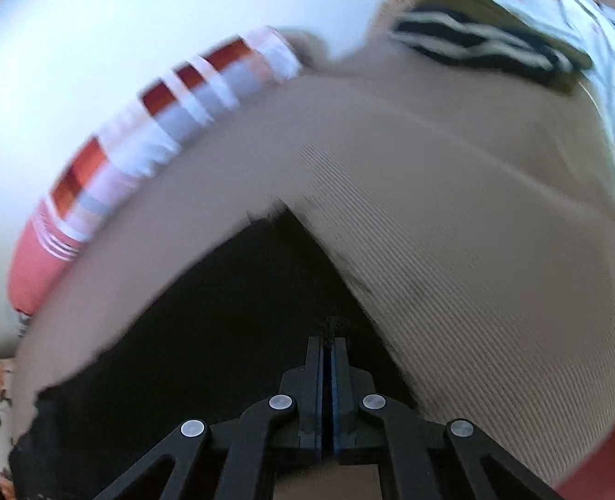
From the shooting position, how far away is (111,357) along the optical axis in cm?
22.1

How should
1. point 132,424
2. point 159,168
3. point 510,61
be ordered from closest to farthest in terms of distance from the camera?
point 132,424 < point 510,61 < point 159,168

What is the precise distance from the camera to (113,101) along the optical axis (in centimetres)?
41.1

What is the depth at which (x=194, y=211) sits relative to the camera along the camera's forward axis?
0.323 metres

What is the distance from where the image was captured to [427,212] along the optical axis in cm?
19.0

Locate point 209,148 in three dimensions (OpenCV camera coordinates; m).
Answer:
(-0.158, -0.163, 0.418)

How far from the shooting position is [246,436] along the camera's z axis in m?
0.060

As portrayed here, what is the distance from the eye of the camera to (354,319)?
16.4cm

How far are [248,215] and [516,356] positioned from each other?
0.804 ft

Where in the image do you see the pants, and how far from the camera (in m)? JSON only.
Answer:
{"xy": [199, 351], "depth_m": 0.185}

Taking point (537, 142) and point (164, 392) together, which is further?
point (537, 142)

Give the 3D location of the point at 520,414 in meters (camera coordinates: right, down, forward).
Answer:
(0.107, 0.082, 0.096)

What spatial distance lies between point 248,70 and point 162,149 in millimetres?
207

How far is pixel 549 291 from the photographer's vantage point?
123mm

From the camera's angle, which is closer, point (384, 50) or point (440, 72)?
point (440, 72)

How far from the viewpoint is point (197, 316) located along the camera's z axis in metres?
0.201

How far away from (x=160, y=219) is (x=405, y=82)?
1.294ft

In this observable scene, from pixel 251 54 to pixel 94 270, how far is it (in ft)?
1.533
